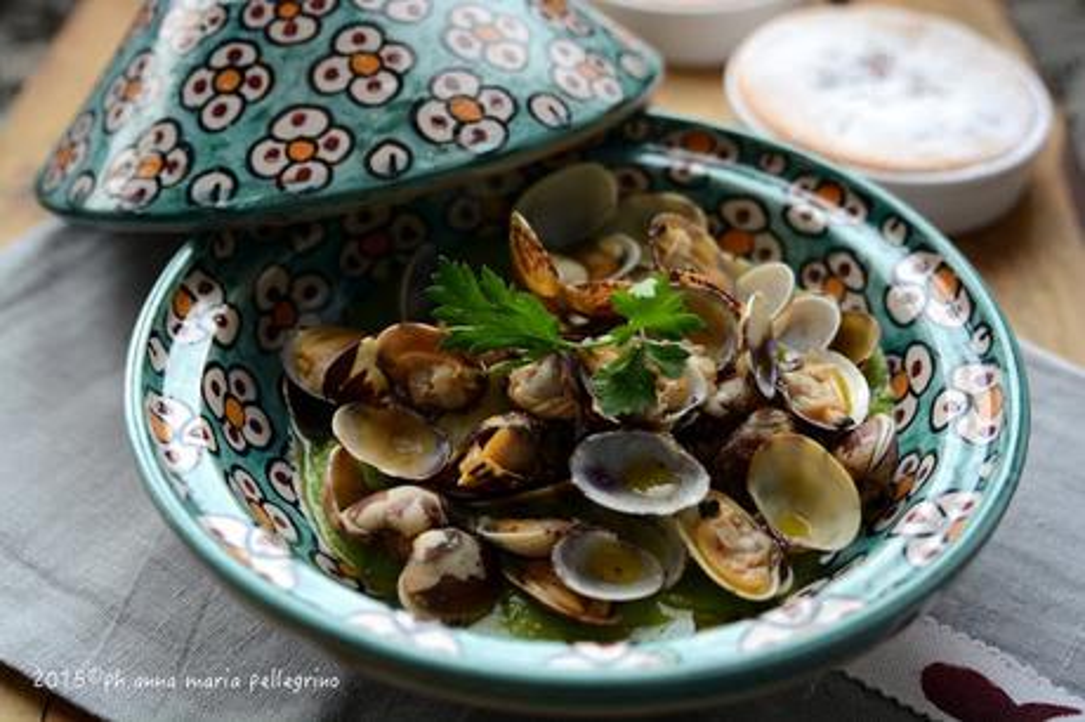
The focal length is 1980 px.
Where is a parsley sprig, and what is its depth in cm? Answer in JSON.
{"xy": [541, 331], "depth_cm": 53.1}
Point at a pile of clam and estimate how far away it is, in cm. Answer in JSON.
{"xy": [586, 465], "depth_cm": 51.3}
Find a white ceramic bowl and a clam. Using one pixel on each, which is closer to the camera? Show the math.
White ceramic bowl: at (935, 187), depth: about 69.5 cm
Clam: at (638, 473), depth: about 51.4 cm
Depths: 51.4 < 69.5
Closer: clam
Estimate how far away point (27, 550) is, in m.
0.57
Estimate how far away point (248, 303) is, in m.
0.58
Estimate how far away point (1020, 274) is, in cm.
69.7
